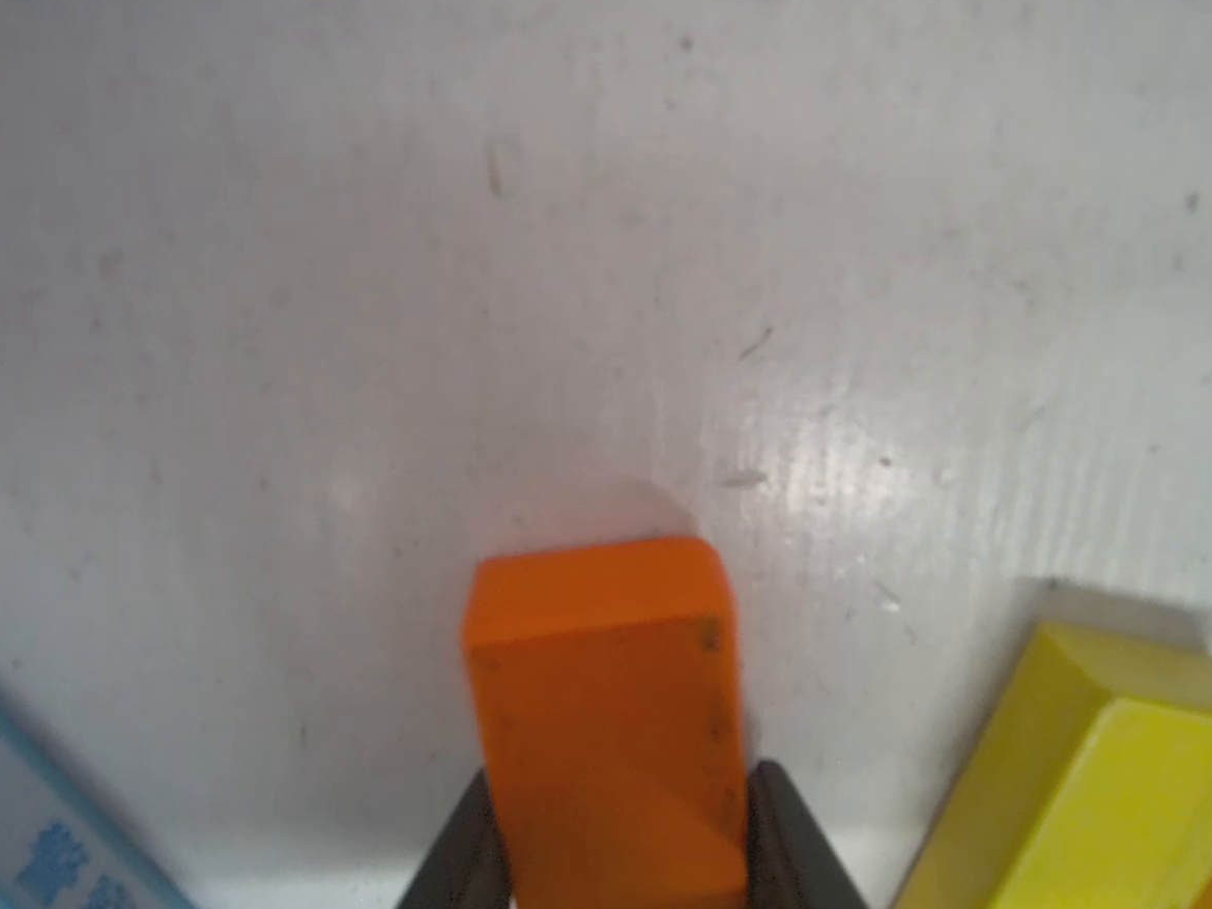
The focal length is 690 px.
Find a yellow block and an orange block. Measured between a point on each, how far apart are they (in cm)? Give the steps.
Yellow block: at (1133, 750), depth ≈ 8.4 cm
Orange block: at (602, 630), depth ≈ 7.1 cm
Gap across the image ≈ 6.7 cm
Depth gap = 8.4 - 7.1 = 1.3 cm
Straight-line distance = √(gap across the image² + depth gap²) = √(6.7² + 1.3²) = 6.8 cm
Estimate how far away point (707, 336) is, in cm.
7.5
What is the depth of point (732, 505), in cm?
8.3
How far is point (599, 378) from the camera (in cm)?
7.6
